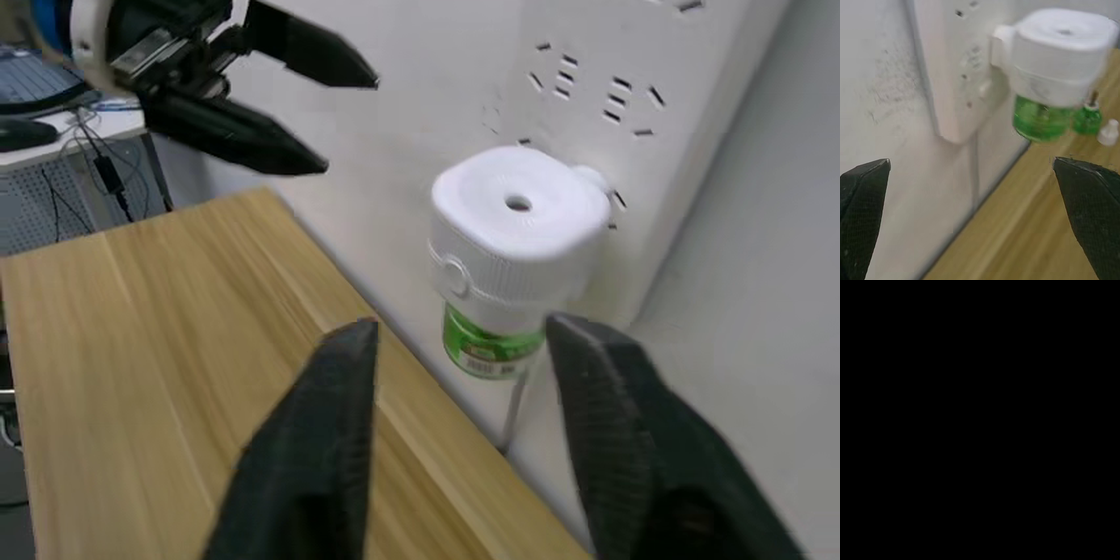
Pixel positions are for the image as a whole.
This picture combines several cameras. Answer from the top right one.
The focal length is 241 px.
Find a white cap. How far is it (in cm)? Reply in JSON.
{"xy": [1108, 132], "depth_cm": 39.3}
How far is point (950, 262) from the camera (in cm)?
32.7
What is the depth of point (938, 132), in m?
0.204
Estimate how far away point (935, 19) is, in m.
0.134
